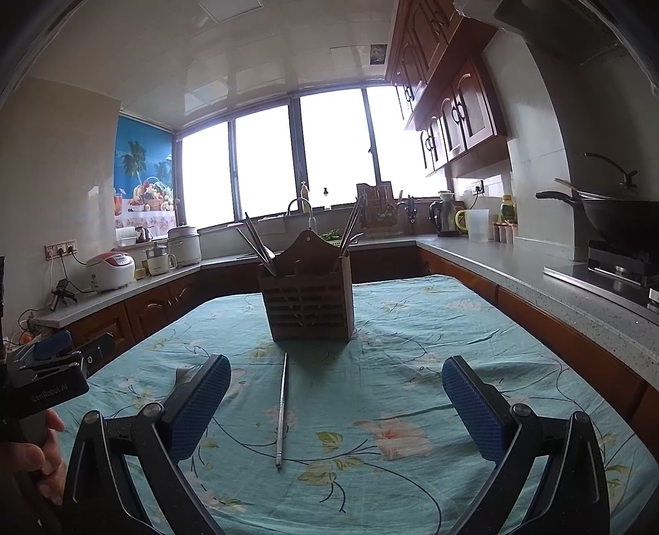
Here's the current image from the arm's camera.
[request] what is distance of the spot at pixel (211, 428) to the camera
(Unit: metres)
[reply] 0.204
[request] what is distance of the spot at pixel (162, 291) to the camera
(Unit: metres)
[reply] 1.103
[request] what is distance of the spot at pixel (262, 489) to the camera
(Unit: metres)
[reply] 0.136
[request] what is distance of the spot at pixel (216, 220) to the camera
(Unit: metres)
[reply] 2.050
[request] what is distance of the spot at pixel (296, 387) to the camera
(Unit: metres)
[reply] 0.279
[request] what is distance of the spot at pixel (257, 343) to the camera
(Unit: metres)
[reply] 0.404
